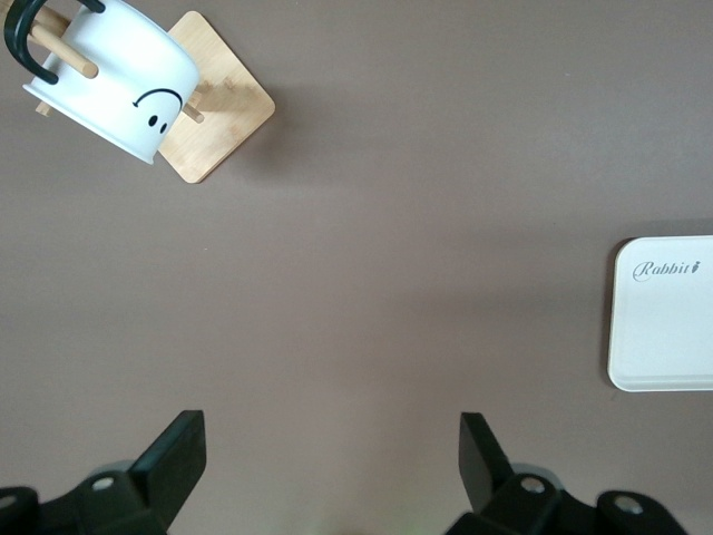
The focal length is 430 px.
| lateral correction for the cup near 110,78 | Left. |
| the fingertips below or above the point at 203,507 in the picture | Above. |
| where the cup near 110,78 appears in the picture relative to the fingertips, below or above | Above. |
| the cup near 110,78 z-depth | 294 millimeters. |
